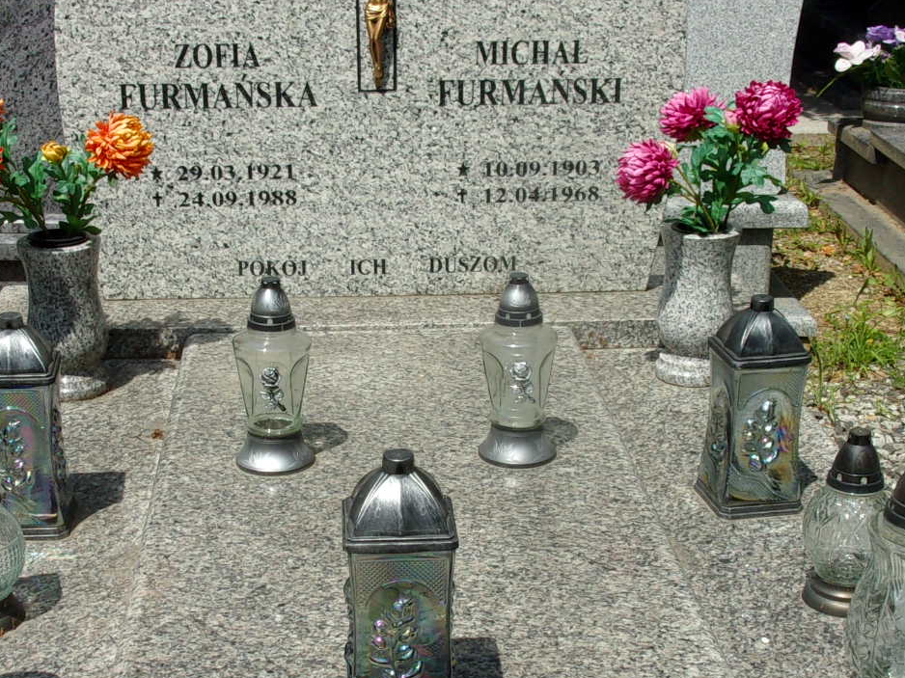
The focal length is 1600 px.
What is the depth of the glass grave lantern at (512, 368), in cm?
269.0
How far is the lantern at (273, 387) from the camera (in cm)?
279.5
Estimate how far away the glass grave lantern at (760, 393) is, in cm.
263.5
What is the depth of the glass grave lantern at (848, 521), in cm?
231.1
